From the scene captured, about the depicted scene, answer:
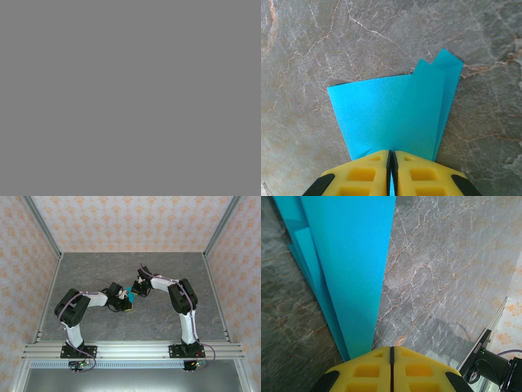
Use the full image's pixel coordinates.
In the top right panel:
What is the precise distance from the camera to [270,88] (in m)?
0.182

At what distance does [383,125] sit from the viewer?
0.288ft

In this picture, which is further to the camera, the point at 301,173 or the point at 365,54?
the point at 301,173

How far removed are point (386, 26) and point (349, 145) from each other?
0.086m

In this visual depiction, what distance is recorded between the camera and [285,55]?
0.433 feet

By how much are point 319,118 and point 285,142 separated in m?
0.128

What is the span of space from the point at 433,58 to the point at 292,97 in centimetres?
14.4

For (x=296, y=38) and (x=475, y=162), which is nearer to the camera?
(x=475, y=162)

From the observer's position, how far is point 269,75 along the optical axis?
0.554 feet

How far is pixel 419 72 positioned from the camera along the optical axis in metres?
0.065

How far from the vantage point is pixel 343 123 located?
110mm

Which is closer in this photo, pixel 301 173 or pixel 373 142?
pixel 373 142

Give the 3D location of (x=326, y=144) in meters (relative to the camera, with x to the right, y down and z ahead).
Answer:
(-0.060, 0.042, 0.141)

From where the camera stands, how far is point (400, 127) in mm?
80

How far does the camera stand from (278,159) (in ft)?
0.909

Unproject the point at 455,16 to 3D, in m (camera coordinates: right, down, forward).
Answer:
(0.020, -0.026, 0.052)

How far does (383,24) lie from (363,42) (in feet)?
0.048
